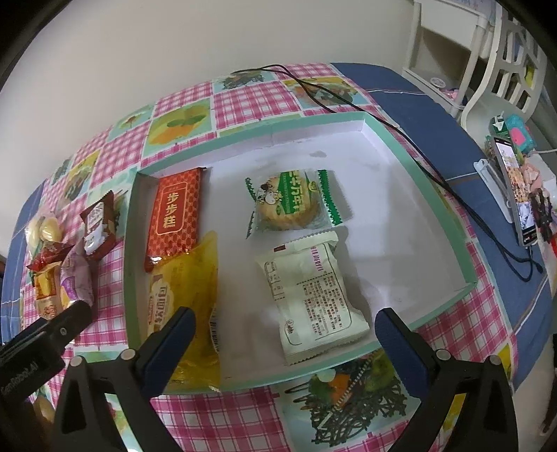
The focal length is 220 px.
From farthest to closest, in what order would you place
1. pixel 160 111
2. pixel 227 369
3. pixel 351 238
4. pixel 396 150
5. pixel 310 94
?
pixel 160 111
pixel 310 94
pixel 396 150
pixel 351 238
pixel 227 369

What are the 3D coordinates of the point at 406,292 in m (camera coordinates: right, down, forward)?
(0.108, 0.054, 0.154)

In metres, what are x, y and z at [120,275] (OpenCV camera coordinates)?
(-0.174, 0.049, 0.186)

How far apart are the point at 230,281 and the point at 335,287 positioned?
0.085 meters

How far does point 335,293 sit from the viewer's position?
0.143 m

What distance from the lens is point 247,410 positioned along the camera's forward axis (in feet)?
0.392

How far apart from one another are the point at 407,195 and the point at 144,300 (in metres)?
0.282

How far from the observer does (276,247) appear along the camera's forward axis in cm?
17.4

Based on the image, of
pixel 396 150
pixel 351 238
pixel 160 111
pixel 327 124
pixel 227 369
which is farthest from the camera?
pixel 160 111

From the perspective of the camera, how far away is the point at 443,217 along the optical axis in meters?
0.161

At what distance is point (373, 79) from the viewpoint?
0.348 meters

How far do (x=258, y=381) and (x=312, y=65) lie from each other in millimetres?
534

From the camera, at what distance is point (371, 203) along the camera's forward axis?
0.198 m

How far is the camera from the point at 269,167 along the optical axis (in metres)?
0.229

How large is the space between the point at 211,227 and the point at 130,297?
0.334 feet

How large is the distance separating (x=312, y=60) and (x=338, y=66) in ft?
0.204

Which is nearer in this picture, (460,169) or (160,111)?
(460,169)

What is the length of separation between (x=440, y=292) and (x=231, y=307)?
0.603 ft

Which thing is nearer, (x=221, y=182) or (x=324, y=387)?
(x=324, y=387)

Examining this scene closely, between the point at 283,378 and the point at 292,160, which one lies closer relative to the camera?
the point at 283,378

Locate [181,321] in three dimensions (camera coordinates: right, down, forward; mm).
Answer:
(-45, 43, 85)

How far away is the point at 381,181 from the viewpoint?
8.27 inches

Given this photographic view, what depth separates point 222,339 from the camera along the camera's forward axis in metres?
0.149
